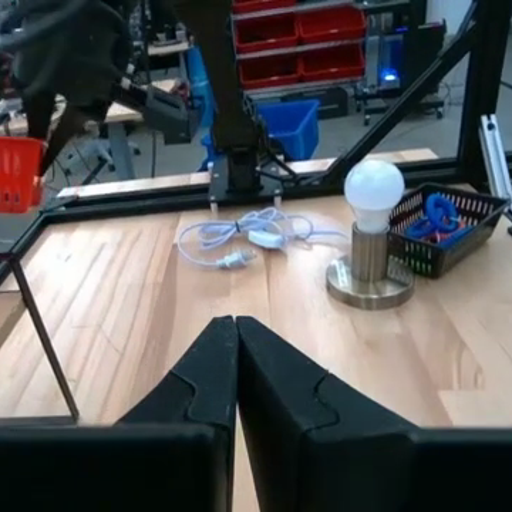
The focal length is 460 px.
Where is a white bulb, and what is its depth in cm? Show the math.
Pixel: (376, 184)
Edge pixels: (357, 224), (385, 162)
Apparent size = √((385 - 357)² + (224 - 162)²) = 68 px
True size ≈ 7.0 cm
Distance = focal length · true size / apparent size = 460 · 7.0 / 68 = 47.4 cm
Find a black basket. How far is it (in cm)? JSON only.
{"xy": [433, 260], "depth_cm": 52.2}
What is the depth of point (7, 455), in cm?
3.4
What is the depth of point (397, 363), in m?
0.434
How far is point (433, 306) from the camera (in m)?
0.498
